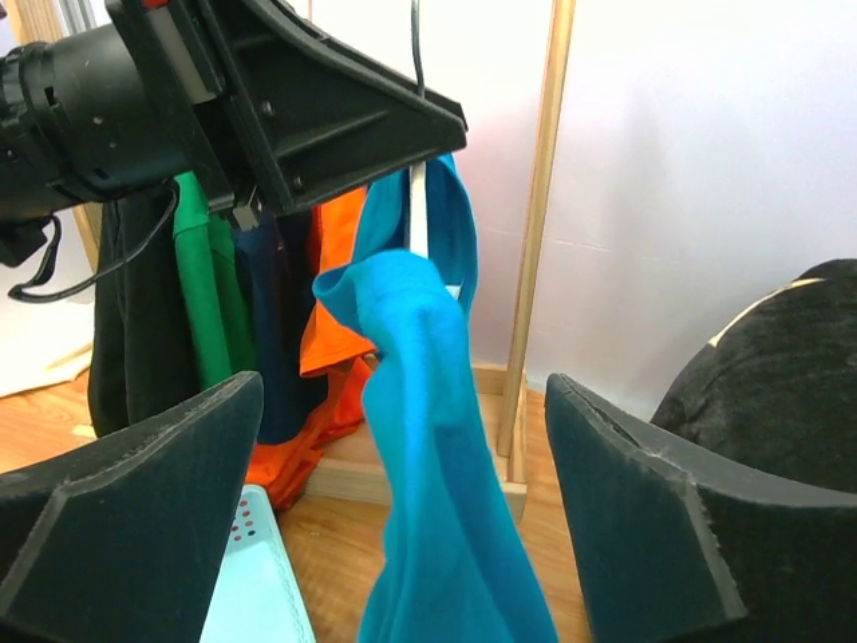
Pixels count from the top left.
> Looking down from my wrist, is the wooden rack post at (560, 39) off to my left? Format: JSON
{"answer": false}
> For alignment with the blue t-shirt at (457, 582), would you move the gripper left or right? Format: JSON
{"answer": "right"}
> How far does the TCP still need to travel forward to reach the level of the wooden rack post at (560, 39)? Measure in centimeters. A rough figure will do. Format: JSON
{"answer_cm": 39}
